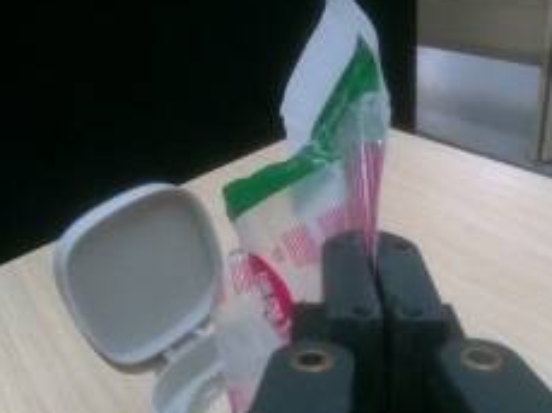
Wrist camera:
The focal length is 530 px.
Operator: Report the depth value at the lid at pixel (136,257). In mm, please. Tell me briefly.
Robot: The depth of the lid at pixel (136,257) is 230 millimetres.
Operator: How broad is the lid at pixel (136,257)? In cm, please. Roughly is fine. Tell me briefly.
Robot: The span of the lid at pixel (136,257) from edge to edge is 8 centimetres.
